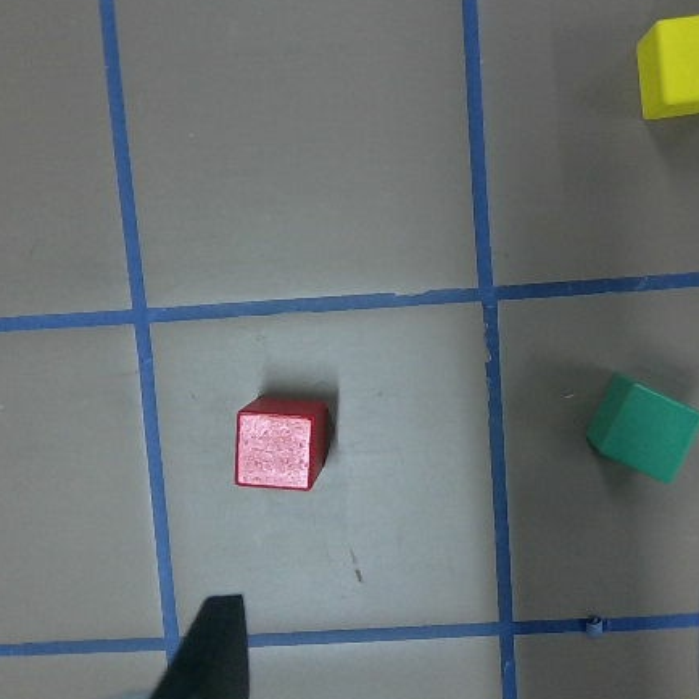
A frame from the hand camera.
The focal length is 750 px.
Sweeping your gaze from the left side of the picture, which of the red block at (282,432) or the green block at (640,429) would you notice later?
Answer: The green block.
If the image were flipped horizontally, which would be further left, the yellow block at (690,55) or the red block at (282,432)?
Answer: The yellow block.
